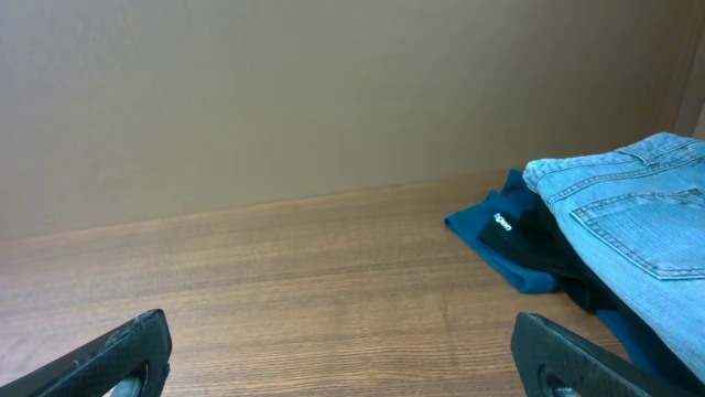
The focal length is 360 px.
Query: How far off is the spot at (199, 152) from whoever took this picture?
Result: around 60.4 cm
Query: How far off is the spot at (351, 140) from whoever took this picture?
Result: around 59.6 cm
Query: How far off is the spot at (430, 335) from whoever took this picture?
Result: around 32.4 cm
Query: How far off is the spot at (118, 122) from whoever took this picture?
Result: around 58.0 cm
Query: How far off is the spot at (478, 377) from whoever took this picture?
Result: around 28.0 cm
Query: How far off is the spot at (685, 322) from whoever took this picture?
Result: around 24.1 cm
